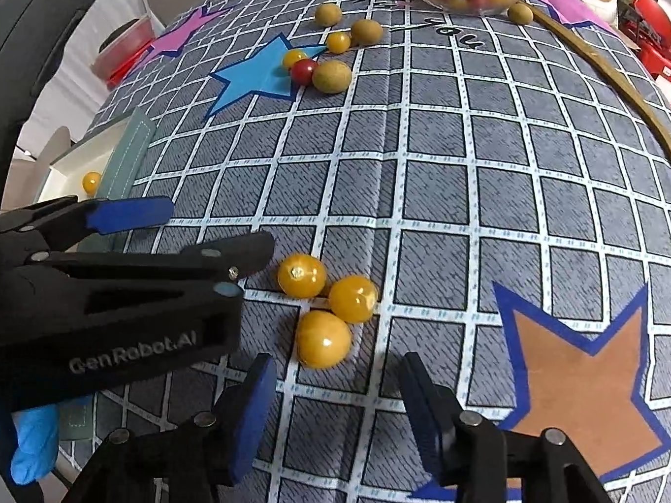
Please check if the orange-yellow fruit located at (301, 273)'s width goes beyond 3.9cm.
No.

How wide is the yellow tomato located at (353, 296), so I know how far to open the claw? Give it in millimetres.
21mm.

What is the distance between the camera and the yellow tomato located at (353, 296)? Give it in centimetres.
12.6cm.

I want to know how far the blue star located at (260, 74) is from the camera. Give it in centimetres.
21.4cm.

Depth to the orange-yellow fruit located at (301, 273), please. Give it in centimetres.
13.1cm.

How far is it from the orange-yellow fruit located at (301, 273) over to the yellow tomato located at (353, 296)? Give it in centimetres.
2.5cm.

